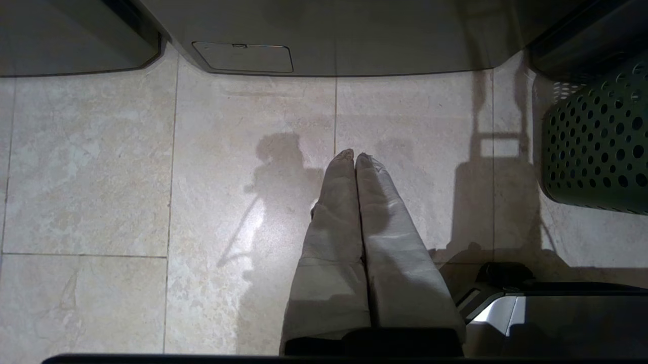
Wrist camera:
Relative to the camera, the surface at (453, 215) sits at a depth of 67.7 cm.
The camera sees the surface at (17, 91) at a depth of 68.0 cm.
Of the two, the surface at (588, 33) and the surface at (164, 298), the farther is the surface at (164, 298).
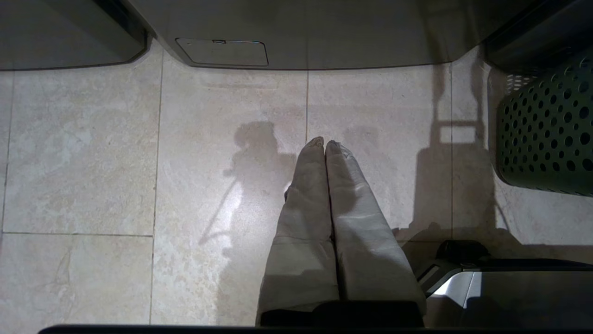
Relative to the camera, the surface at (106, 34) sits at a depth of 56.3 cm.
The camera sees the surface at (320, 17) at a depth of 46.8 cm.
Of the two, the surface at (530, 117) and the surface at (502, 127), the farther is the surface at (502, 127).
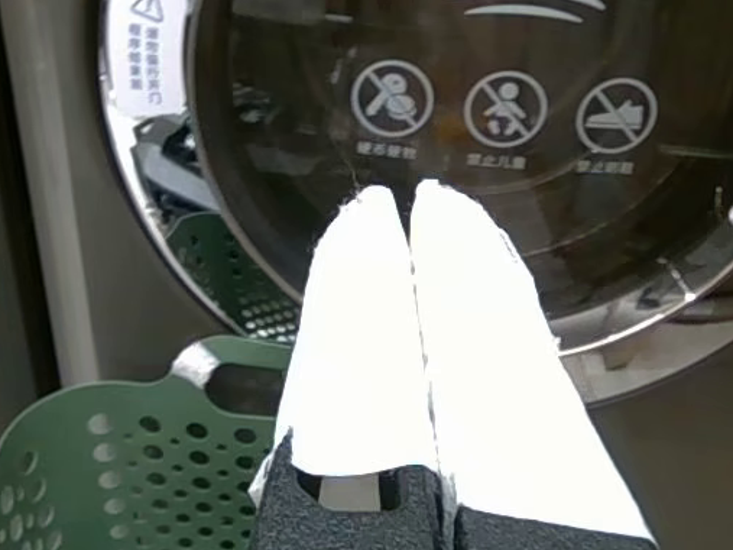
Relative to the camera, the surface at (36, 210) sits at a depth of 69.6 cm.
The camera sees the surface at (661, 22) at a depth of 59.6 cm.
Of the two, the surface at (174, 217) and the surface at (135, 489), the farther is the surface at (135, 489).
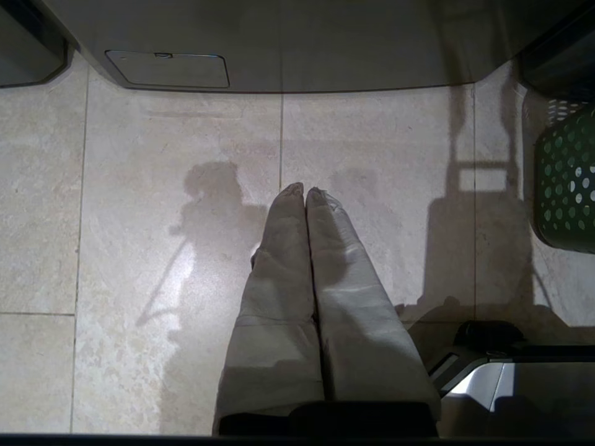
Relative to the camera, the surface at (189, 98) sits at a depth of 68.2 cm.
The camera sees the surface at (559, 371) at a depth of 44.9 cm.
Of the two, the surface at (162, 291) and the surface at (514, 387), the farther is the surface at (162, 291).
